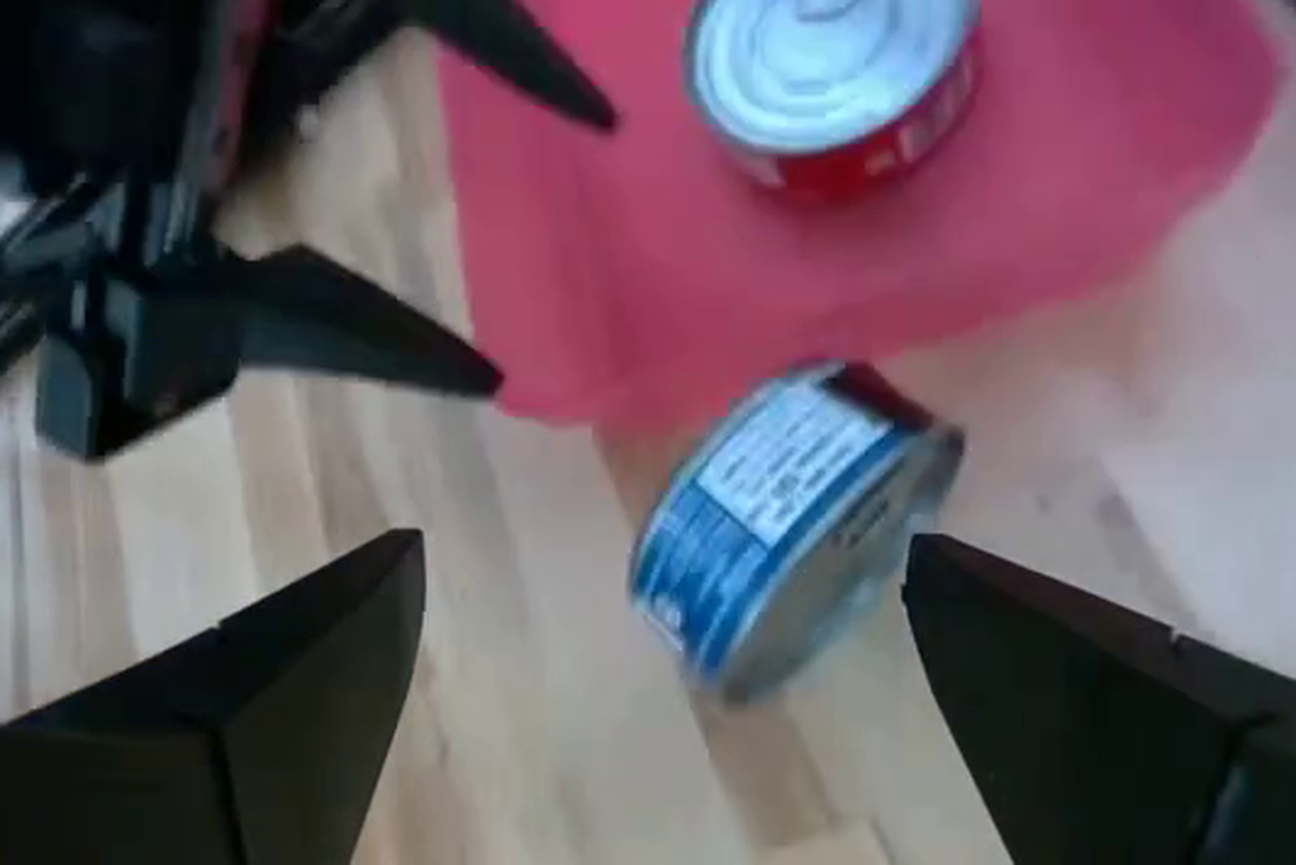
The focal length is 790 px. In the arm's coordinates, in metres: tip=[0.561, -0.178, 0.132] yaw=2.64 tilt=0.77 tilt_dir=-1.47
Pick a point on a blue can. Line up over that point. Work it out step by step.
Blue can: pixel (788, 525)
Where the gripper would land: (775, 583)
Gap right in the image ≈ 0.004 m
Gap up in the image ≈ 0.011 m
Image right, in the arm's axes = (cos(yaw), sin(yaw)) = (cos(2.64), sin(2.64)) = (-0.877, 0.481)
Image up, in the arm's axes = (-sin(yaw), cos(yaw)) = (-0.481, -0.877)
Move = gap right * image right + gap up * image up = 0.004 * (-0.877, 0.481) + 0.011 * (-0.481, -0.877) = (-0.009, -0.008) m
Target = tip + move = (0.561, -0.178) + (-0.009, -0.008) = (0.552, -0.186) m
Distance to move = sqrt((-0.009)^2 + (-0.008)^2) = 0.012 m
Already lined up (within 0.02 m)? 0.012 < 0.02, so yes
